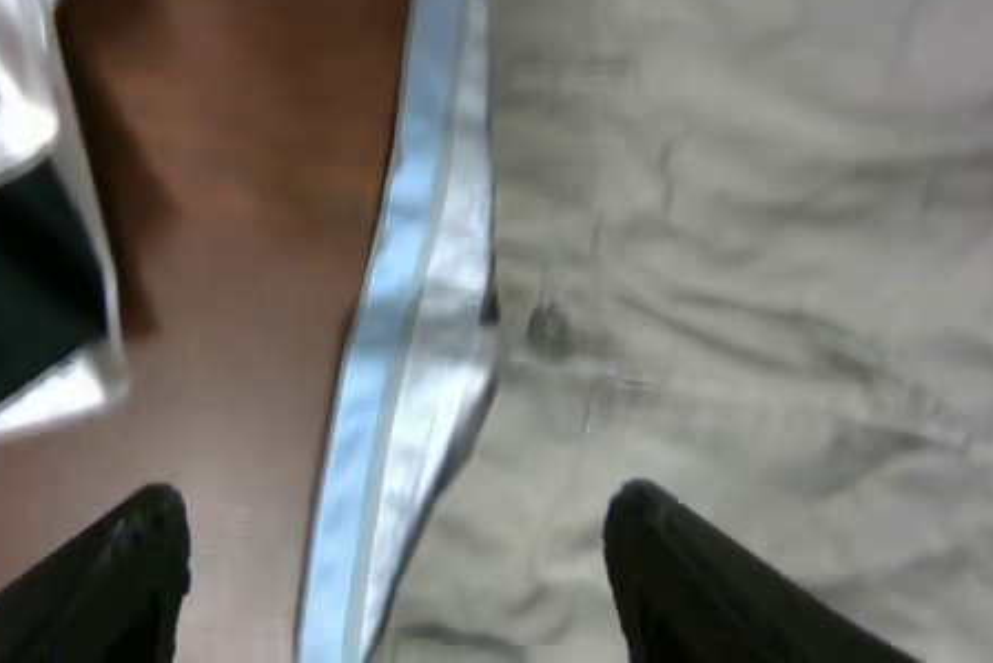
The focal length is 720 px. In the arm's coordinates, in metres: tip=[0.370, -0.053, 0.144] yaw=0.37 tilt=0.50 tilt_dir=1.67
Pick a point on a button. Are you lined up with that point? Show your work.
Button: at (548, 333)
Where the gripper would land: (333, 375)
Error right in the image ≈ 0.076 m
Error up in the image ≈ 0.013 m
Image right, in the arm's axes = (cos(yaw), sin(yaw)) = (cos(0.37), sin(0.37)) = (0.932, 0.362)
Image up, in the arm's axes = (-sin(yaw), cos(yaw)) = (-0.362, 0.932)
Move = error right × image right + error up × image up = 0.076 × (0.932, 0.362) + 0.013 × (-0.362, 0.932) = (0.066, 0.040) m
Target = tip + move = (0.370, -0.053) + (0.066, 0.040) = (0.436, -0.013) m
Length of the move = √(0.066² + 0.040²) = 0.077 m
Lined up (within 0.02 m)? 0.077 ≥ 0.02, so no
